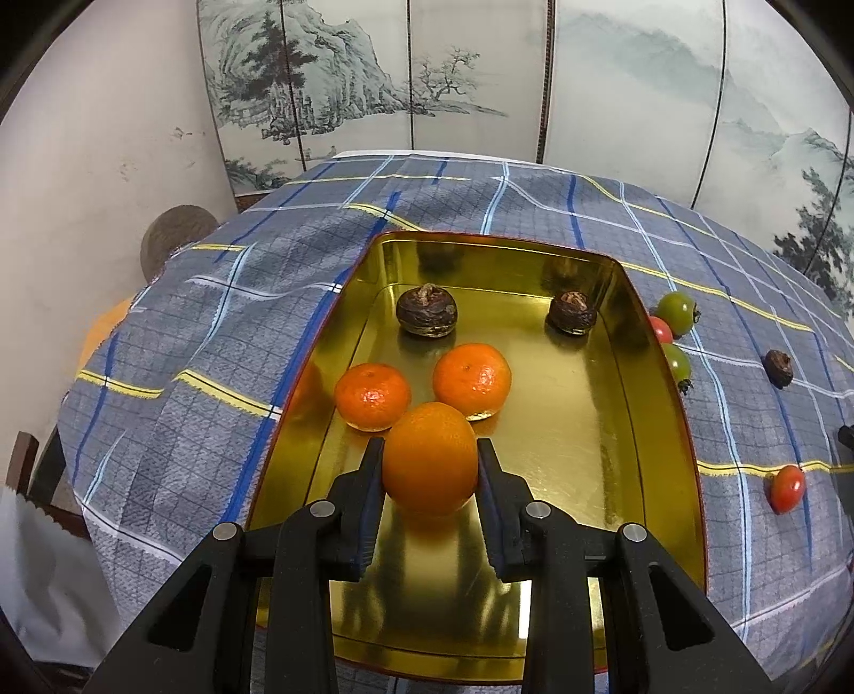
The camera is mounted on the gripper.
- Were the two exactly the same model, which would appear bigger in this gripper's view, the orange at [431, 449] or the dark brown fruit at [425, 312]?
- the orange
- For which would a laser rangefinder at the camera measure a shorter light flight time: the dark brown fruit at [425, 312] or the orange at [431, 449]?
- the orange
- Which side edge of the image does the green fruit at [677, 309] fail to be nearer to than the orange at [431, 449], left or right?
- left
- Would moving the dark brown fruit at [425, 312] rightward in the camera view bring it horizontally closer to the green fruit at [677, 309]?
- yes
